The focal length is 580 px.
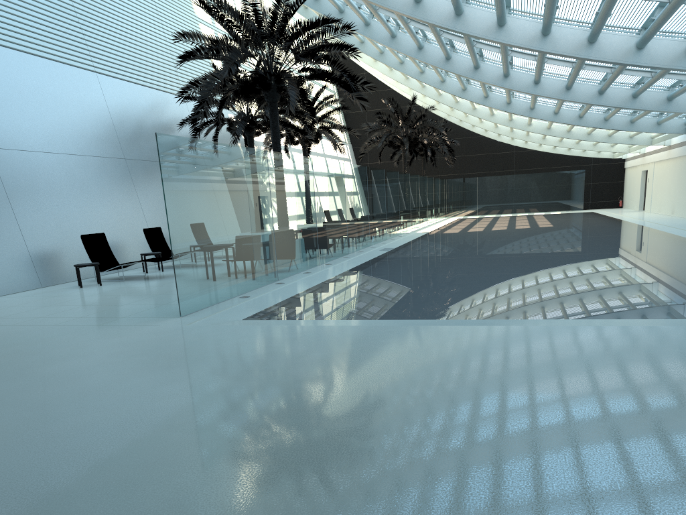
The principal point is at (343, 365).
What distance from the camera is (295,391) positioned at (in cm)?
506

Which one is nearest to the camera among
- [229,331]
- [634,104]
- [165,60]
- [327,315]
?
[229,331]

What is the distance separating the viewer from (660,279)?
10.0 m

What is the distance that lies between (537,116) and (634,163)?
54.5 feet

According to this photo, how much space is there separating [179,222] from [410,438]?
6.28 m

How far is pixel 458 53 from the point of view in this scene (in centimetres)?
1900

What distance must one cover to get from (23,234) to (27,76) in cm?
441

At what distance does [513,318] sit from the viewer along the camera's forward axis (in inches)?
302

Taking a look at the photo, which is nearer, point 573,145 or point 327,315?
point 327,315

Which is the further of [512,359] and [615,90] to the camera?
[615,90]

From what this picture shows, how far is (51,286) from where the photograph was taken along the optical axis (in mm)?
14090

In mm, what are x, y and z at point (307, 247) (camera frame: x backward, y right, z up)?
(-14290, -860, 2913)

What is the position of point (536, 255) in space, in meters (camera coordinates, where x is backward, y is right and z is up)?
(-14.92, 4.94, 2.84)

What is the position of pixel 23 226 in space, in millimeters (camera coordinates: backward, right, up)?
(-13783, -7533, 3284)

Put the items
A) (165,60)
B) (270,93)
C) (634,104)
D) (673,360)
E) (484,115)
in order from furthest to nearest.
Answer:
1. (484,115)
2. (165,60)
3. (634,104)
4. (270,93)
5. (673,360)

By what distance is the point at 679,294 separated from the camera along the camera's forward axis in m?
8.58

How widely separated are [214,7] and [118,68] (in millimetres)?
7077

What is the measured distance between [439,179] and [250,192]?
29607mm

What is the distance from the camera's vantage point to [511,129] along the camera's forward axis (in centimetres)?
3378

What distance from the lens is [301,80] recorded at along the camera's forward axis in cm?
1457

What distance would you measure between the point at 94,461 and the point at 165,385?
1.66 meters

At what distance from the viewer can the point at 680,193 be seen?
26176 mm

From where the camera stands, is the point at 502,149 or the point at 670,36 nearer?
the point at 670,36
